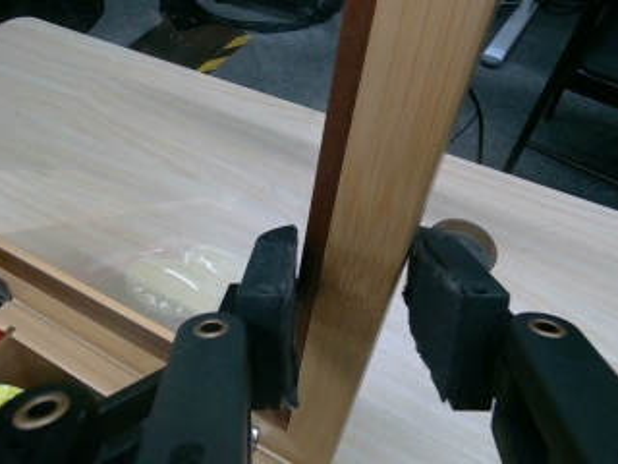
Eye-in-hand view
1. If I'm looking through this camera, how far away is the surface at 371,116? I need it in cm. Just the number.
6.9
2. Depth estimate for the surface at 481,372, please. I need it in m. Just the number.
0.073
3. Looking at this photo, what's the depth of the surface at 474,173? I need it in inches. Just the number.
13.1
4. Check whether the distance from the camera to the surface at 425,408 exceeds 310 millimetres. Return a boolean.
False
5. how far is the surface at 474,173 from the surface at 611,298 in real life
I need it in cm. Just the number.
12.9
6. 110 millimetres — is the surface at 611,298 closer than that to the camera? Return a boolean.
False
